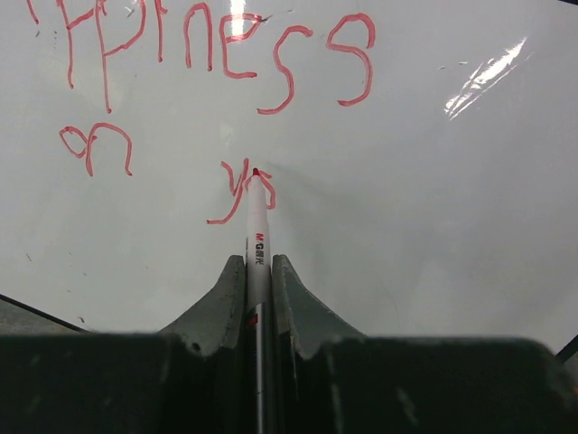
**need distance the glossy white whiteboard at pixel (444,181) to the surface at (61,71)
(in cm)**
Straight line: 20.1 centimetres.

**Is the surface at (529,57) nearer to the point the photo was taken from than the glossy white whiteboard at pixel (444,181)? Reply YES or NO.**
YES

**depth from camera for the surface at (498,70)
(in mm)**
Somewhere near 156 millimetres.

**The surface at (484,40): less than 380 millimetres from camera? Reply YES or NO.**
YES

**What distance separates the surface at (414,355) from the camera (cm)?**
It's roughly 3.4 centimetres from the lens.

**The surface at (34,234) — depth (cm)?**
Close to 26.4 centimetres.

